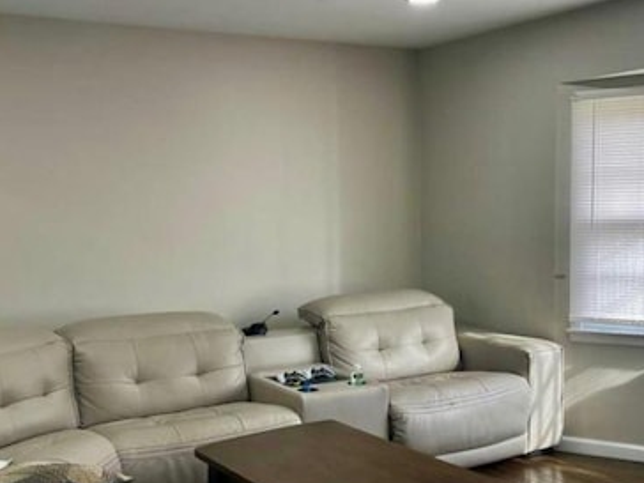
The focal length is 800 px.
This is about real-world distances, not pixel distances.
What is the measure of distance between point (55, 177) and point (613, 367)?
316 centimetres

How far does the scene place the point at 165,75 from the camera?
4506 millimetres

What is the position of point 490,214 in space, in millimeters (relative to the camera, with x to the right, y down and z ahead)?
(1038, -159, 4931)

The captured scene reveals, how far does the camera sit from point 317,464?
2802 millimetres

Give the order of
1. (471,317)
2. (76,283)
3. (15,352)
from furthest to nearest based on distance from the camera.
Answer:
(471,317) → (76,283) → (15,352)

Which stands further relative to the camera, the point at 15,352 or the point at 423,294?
the point at 423,294

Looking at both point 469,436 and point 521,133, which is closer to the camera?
point 469,436

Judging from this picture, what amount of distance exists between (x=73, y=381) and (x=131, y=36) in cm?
188

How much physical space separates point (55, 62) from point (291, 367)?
6.50ft

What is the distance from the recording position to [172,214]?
4.54 metres

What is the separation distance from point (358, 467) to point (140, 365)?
1445 mm

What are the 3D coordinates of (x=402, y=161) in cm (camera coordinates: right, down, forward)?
(54, -53, 541)

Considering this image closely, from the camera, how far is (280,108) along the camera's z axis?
488 centimetres

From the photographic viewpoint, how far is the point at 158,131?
4.49m

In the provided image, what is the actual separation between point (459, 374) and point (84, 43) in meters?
2.66

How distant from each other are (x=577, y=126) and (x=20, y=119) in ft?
9.71

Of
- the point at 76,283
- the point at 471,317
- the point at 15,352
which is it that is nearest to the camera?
the point at 15,352

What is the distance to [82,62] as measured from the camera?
4.28m

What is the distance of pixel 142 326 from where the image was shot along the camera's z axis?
3.95 meters

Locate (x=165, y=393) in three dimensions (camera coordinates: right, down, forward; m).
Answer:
(-0.74, 0.72, 3.78)

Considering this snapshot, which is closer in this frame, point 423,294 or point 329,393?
point 329,393

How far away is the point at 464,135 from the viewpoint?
5.11m

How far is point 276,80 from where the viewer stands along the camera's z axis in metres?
4.87
